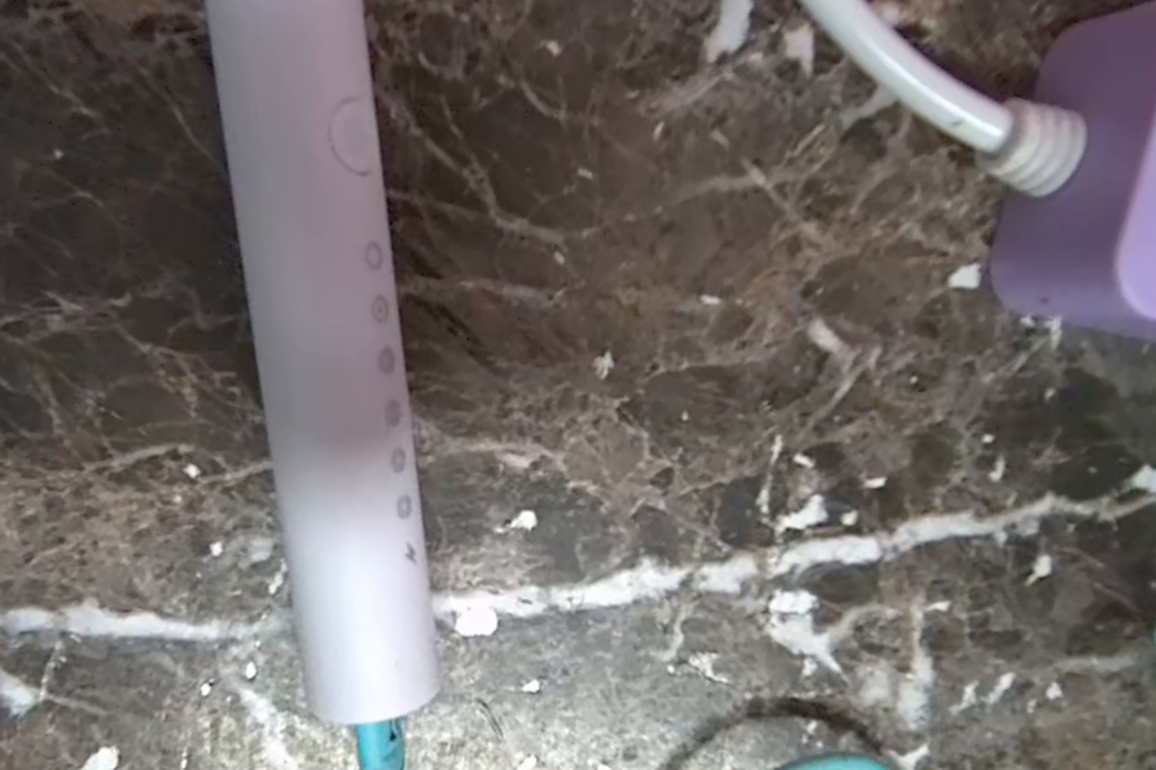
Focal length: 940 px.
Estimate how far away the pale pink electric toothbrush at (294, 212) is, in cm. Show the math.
Physical span ≈ 2.3 cm
Edge pixels: (237, 220), (385, 201)
Apparent span = √((385 - 237)² + (220 - 201)²) = 149 px
Distance from the camera = focal length × physical span / apparent span = 940 × 2.3 / 149 = 14.5 cm
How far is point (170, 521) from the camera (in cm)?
17.1
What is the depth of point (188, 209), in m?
0.16
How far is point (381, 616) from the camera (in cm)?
15.7
